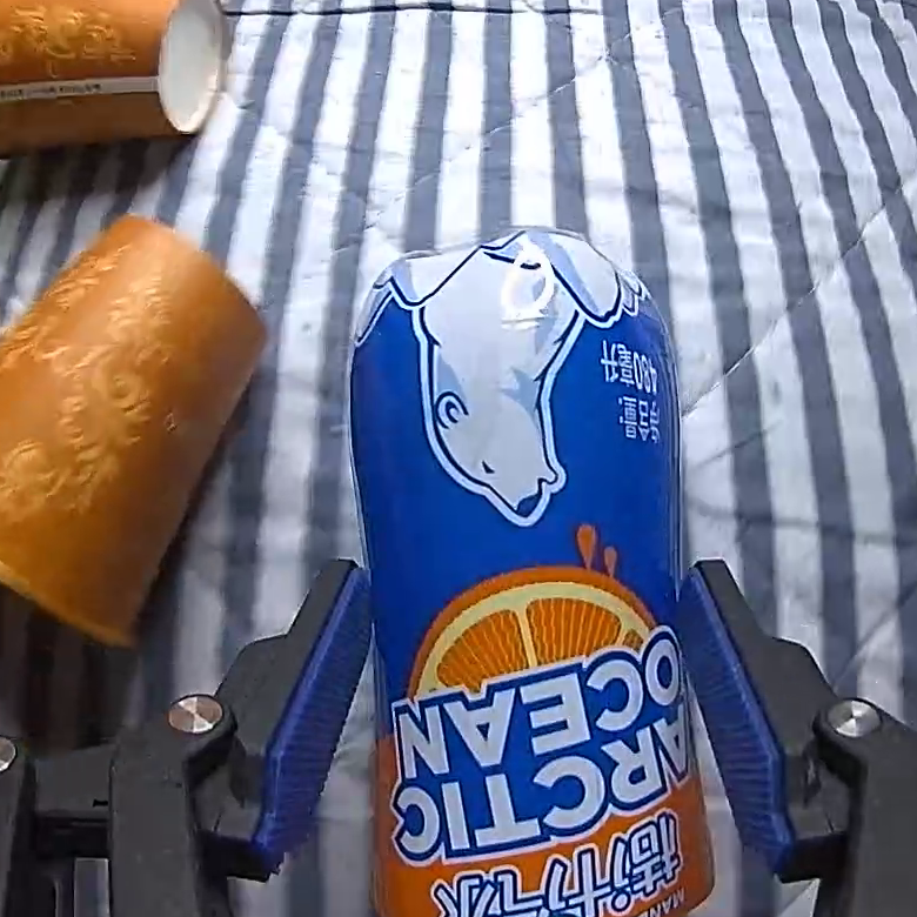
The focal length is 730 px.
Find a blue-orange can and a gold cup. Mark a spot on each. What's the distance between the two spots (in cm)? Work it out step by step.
Blue-orange can: at (515, 446), depth ≈ 10.3 cm
Gold cup: at (58, 473), depth ≈ 12.3 cm
Offset across the image ≈ 9.2 cm
Depth offset = 12.3 - 10.3 = 2.0 cm
Total distance = √(offset across the image² + depth offset²) = √(9.2² + 2.0²) = 9.4 cm
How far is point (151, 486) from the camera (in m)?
0.141
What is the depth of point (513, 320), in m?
0.109
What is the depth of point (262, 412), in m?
0.188
